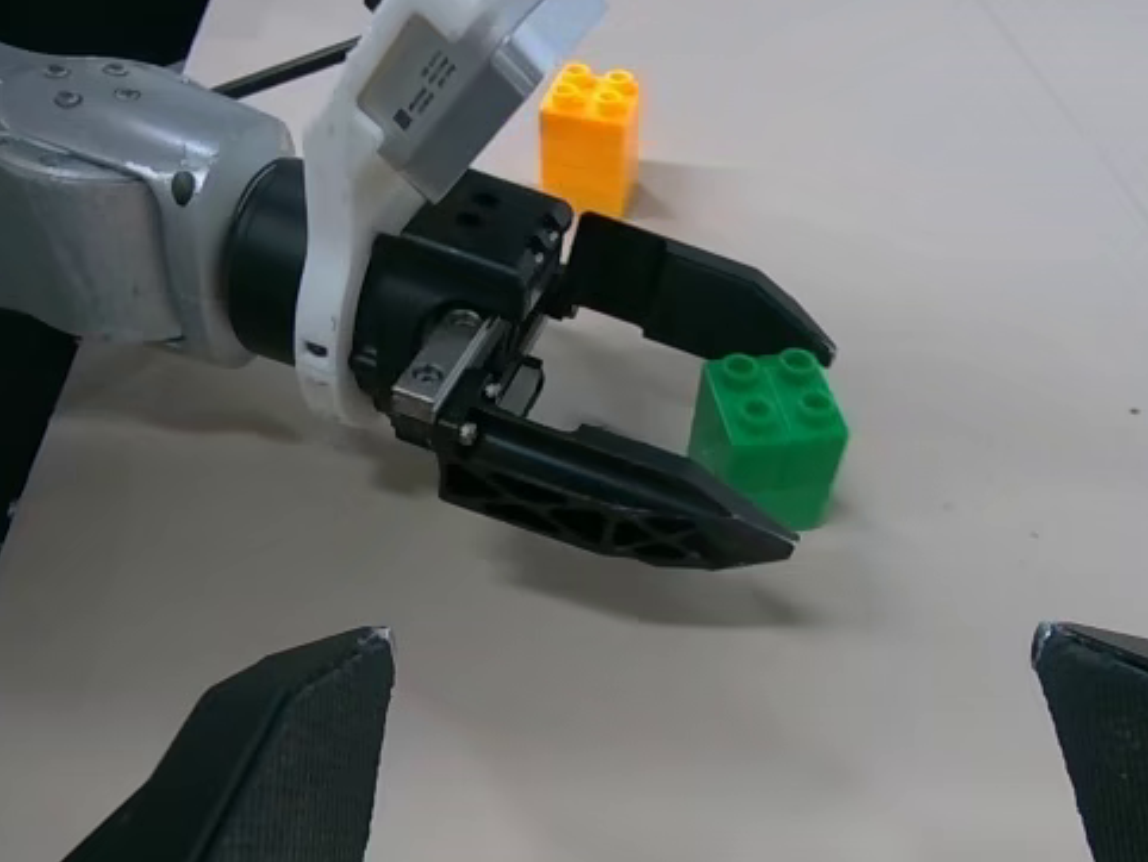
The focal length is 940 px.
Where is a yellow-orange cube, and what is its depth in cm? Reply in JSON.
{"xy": [589, 134], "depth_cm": 31.0}
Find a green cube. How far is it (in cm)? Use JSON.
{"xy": [768, 432], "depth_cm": 22.4}
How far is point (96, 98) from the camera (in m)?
0.194
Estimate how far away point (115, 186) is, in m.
0.190
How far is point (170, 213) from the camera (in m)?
0.196
